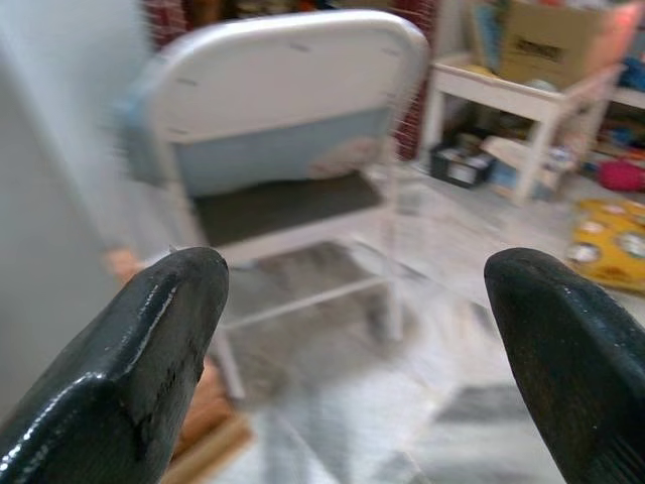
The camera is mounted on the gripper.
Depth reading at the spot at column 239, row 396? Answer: Approx. 890 mm
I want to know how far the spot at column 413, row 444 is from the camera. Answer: Approx. 808 mm
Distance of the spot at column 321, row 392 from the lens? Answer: Approx. 891 mm
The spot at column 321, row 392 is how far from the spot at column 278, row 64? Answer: Approx. 672 mm
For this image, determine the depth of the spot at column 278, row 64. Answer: Approx. 530 mm
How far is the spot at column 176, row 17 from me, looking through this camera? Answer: Approx. 915 mm
